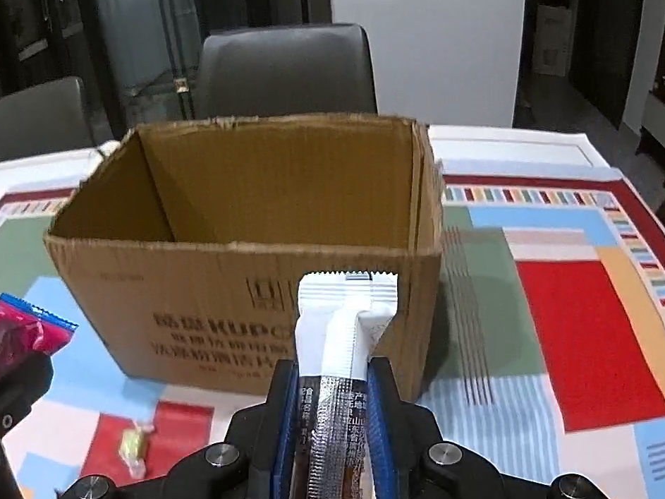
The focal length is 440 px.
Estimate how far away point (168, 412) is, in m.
0.296
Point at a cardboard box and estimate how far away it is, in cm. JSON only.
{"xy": [185, 247], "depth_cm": 20.7}
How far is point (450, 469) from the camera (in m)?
0.069
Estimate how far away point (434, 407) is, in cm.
29.0
